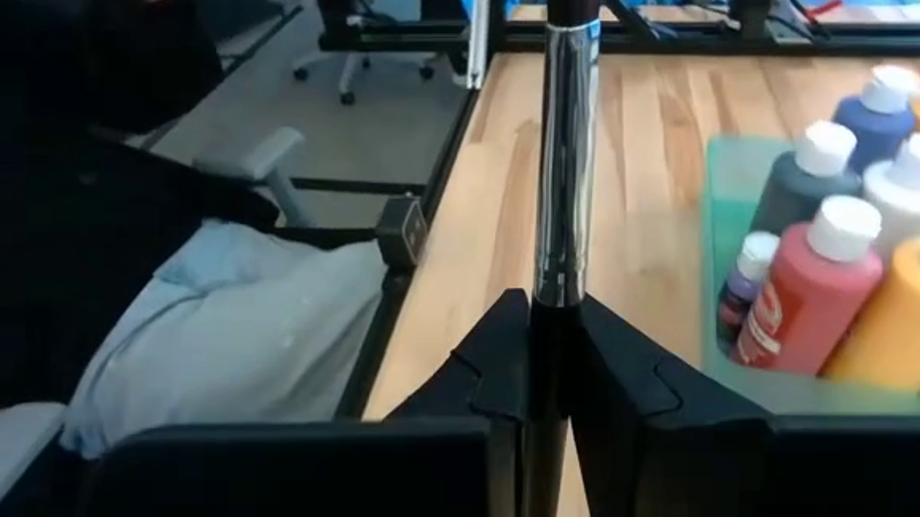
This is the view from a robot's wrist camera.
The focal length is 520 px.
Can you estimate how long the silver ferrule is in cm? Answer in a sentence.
In the real world, the longest dimension of the silver ferrule is about 4.4 cm.
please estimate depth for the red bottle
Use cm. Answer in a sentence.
The red bottle sits 26.3 cm from the camera.
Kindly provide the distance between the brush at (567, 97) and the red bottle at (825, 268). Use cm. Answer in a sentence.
Between the brush at (567, 97) and the red bottle at (825, 268), the distance is 24.6 cm.
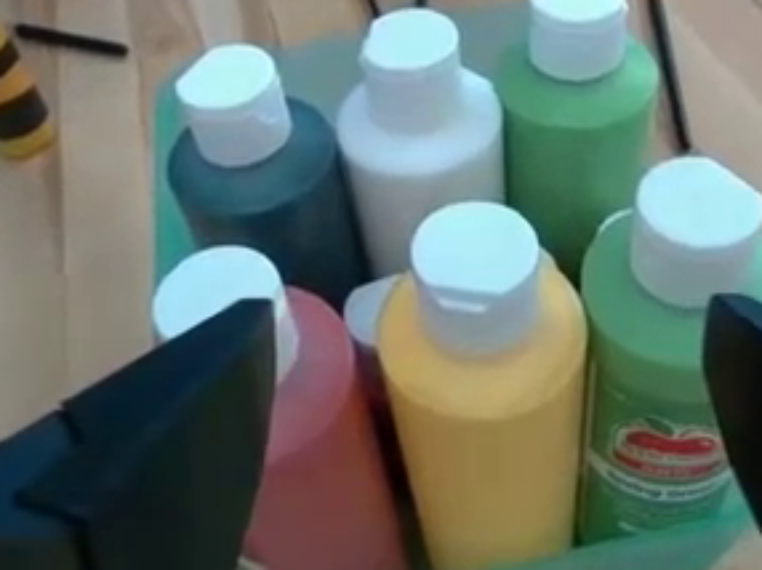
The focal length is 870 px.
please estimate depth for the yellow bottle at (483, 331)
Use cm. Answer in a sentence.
The yellow bottle at (483, 331) sits 18.3 cm from the camera.
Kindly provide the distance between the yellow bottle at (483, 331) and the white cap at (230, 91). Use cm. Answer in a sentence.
Between the yellow bottle at (483, 331) and the white cap at (230, 91), the distance is 9.6 cm.
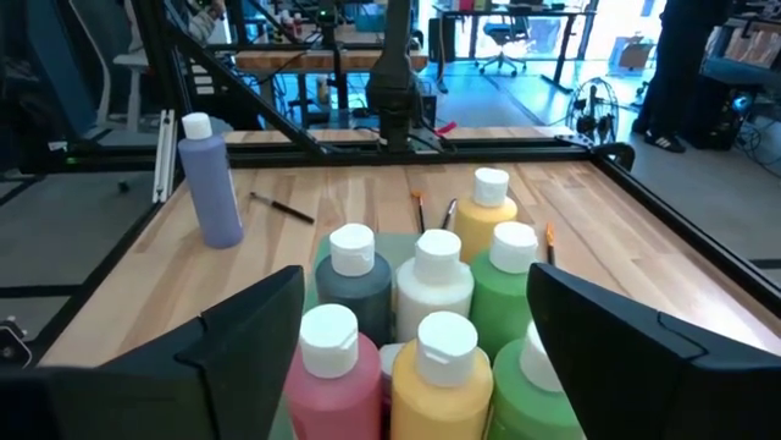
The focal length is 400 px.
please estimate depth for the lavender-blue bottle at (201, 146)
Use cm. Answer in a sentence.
The lavender-blue bottle at (201, 146) sits 43.2 cm from the camera.
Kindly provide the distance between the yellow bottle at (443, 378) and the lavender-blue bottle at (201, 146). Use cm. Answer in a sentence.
Between the yellow bottle at (443, 378) and the lavender-blue bottle at (201, 146), the distance is 37.4 cm.
